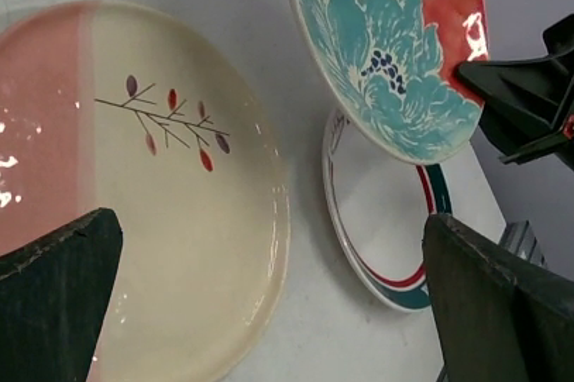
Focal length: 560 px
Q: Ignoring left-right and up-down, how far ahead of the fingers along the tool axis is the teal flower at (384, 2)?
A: Around 22.7 cm.
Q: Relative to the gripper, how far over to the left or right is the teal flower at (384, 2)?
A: 6.6 cm right.
